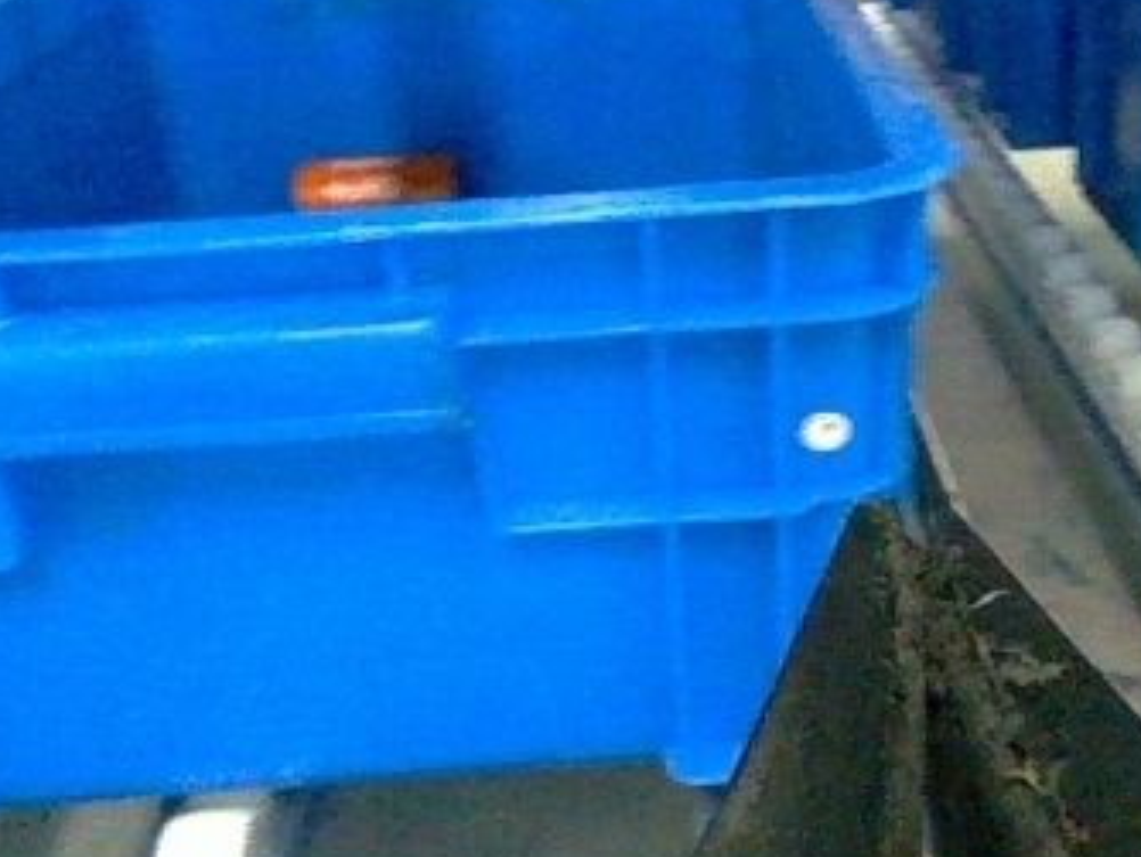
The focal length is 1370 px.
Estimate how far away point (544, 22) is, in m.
0.681
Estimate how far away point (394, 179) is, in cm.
66.2
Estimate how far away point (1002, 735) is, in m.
0.073
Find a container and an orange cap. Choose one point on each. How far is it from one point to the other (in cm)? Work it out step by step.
Container: pixel (216, 394), depth ~ 27.4 cm
Orange cap: pixel (380, 179), depth ~ 66.3 cm
Offset in the image plane ~ 10.7 cm
Depth offset = 66.3 - 27.4 = 38.9 cm
Straight-line distance = sqrt(offset in the image plane**2 + depth offset**2) = sqrt(10.7**2 + 38.9**2) = 40.3 cm
